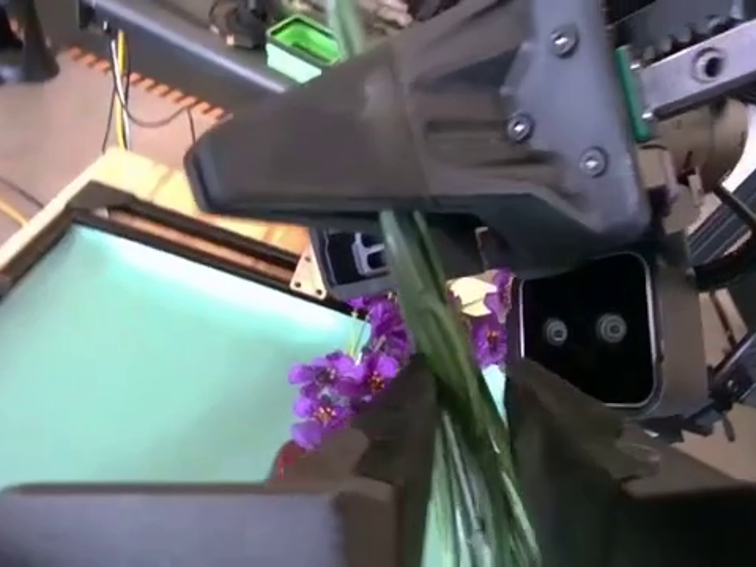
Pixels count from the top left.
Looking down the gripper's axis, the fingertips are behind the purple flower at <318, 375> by 14.8 cm.
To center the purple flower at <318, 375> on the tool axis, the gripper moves 6.9 cm to the left and 8.4 cm down.
